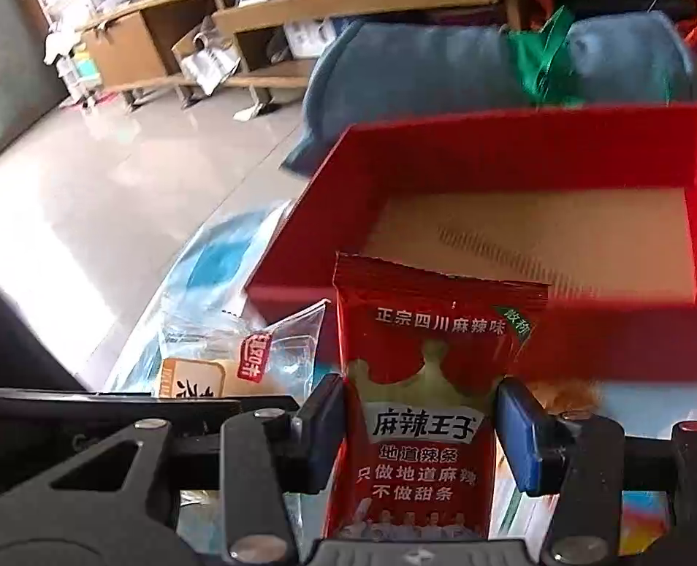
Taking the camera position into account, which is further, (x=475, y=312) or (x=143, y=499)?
(x=475, y=312)

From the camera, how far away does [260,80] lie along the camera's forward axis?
4.069ft

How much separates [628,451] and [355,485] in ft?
0.225

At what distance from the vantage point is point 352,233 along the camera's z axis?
0.425m

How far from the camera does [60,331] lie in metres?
1.066

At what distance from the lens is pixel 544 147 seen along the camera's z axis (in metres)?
0.375

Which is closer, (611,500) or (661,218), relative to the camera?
(611,500)

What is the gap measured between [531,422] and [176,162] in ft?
4.678

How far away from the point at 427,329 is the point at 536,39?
45.4cm

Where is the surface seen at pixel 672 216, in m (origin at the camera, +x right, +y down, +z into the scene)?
(0.227, -0.046, 0.333)

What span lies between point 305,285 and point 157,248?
33.04 inches

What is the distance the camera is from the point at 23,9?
2.269m

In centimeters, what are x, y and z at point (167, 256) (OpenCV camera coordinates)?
(-37.3, -5.1, 107.7)

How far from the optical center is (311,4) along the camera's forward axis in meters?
1.003

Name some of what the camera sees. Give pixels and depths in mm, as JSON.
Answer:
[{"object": "red spicy-strip packet", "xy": [424, 412], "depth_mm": 131}, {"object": "cake packet", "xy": [238, 361], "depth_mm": 199}]

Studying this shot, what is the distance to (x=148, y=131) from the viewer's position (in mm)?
1646

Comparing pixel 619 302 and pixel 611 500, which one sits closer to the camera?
pixel 611 500

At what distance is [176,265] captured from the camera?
19.91 inches
